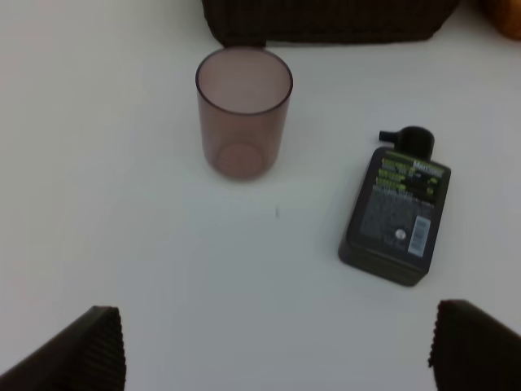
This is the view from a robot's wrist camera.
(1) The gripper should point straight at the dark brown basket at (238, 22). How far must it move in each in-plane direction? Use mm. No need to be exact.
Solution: Left: 26 millimeters / up: 46 millimeters.
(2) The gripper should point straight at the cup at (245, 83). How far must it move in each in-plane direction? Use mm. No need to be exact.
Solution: Left: 17 millimeters / up: 7 millimeters.
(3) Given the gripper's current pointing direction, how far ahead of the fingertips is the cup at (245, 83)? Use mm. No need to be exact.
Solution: 295 millimeters.
